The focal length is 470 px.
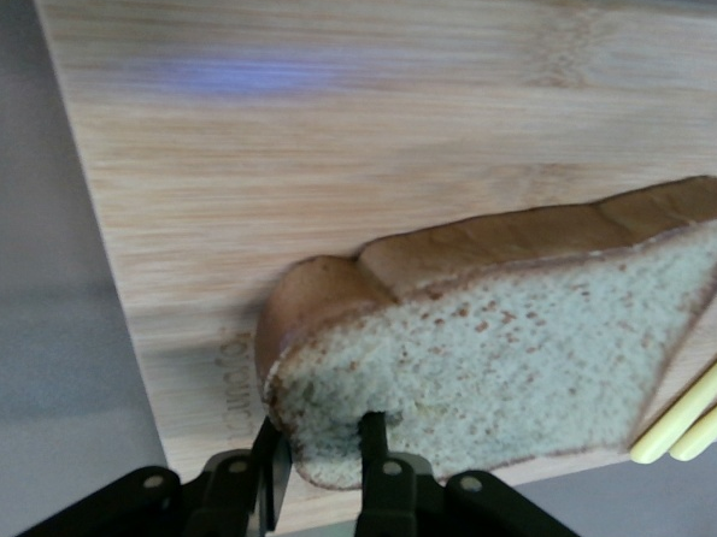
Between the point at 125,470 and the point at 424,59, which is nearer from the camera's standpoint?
the point at 424,59

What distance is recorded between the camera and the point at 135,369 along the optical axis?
148mm

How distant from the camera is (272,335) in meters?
0.118

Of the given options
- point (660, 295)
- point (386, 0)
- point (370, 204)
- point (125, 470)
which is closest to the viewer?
point (386, 0)

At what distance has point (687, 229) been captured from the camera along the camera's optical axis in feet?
0.395

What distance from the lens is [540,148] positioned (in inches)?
4.48

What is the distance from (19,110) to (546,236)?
0.123 meters

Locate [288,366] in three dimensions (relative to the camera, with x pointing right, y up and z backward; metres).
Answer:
(-0.017, -0.024, -0.117)

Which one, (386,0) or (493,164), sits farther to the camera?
(493,164)

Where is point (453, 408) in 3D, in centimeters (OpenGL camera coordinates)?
(3.0, -4.5, -14.8)

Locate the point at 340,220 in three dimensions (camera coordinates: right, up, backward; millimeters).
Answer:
(-4, 12, -114)

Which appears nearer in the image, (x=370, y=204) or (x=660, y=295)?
(x=370, y=204)

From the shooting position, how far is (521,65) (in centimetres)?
9.9

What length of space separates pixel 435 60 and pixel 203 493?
113mm

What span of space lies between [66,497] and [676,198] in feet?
0.786

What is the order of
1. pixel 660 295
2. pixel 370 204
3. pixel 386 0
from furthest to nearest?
pixel 660 295 > pixel 370 204 > pixel 386 0

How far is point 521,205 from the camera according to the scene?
0.124 metres

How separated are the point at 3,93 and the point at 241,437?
125 millimetres

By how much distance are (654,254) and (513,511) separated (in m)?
0.076

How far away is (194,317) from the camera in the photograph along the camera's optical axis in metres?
0.124

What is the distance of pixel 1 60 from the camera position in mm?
87

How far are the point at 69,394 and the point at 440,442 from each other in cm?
12.3

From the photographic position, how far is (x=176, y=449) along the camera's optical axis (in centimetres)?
16.2
